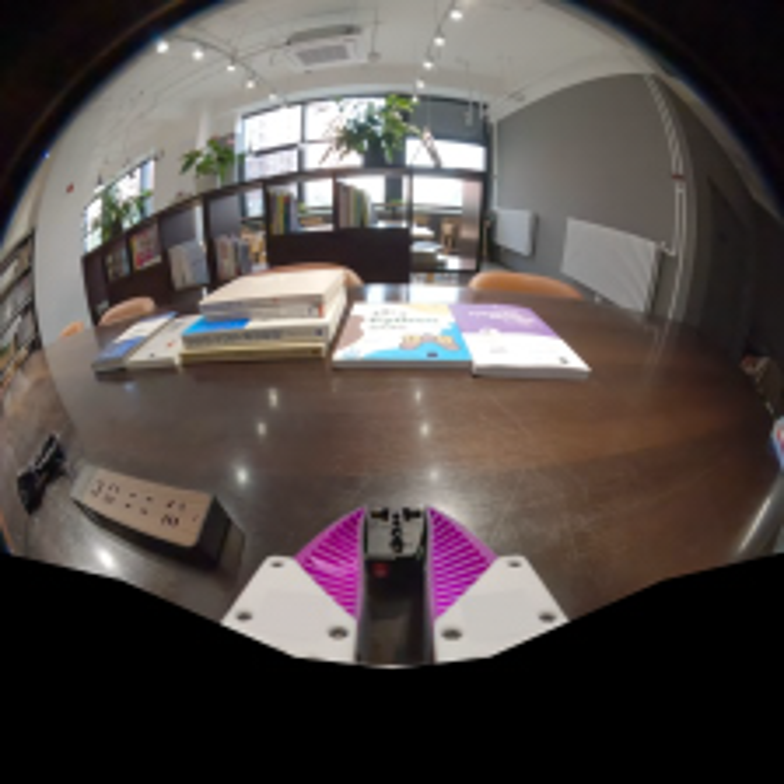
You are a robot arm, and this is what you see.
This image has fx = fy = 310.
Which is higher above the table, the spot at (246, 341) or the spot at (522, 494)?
The spot at (246, 341).
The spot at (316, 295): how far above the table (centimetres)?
8.6 cm.
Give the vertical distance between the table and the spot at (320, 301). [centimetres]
7.6 cm.
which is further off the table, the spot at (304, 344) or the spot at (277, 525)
The spot at (304, 344).
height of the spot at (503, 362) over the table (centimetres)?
1.5 cm.
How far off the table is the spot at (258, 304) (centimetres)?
7.6 cm.
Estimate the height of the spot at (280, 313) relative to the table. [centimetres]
6.0 cm.
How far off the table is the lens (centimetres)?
21.5 cm.
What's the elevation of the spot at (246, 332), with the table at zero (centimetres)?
4.4 cm.
